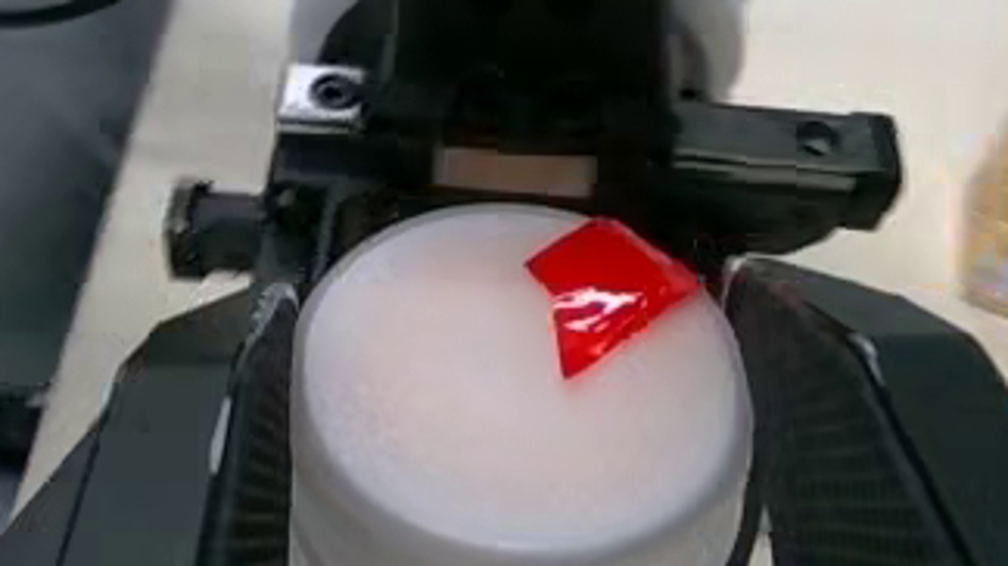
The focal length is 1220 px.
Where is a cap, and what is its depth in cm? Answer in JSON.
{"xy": [511, 536], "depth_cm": 9.0}
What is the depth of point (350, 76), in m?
0.140
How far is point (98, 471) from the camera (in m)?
0.069
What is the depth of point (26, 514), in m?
0.067
